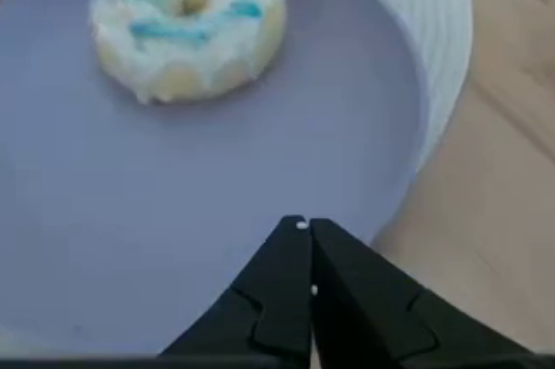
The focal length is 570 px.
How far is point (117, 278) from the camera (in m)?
0.19
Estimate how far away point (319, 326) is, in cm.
9.0
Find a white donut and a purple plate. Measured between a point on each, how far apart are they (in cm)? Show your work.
White donut: at (188, 11), depth ≈ 24.0 cm
Purple plate: at (91, 201), depth ≈ 20.7 cm
Gap in the image plane ≈ 8.4 cm
Depth gap = 24.0 − 20.7 = 3.3 cm
Straight-line distance = √(gap in the image plane² + depth gap²) = √(8.4² + 3.3²) = 9.0 cm
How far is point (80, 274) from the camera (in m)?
0.19
